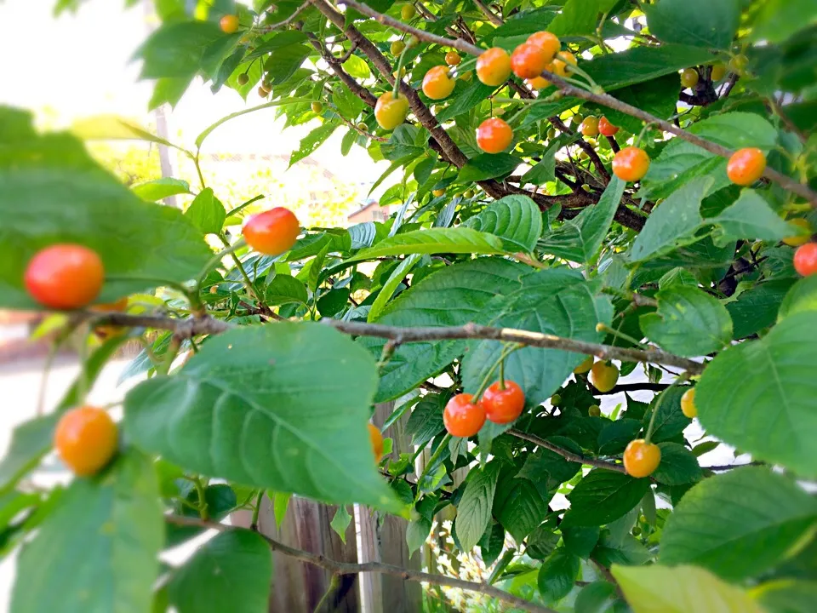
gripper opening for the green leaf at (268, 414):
5 cm
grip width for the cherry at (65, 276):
2 cm
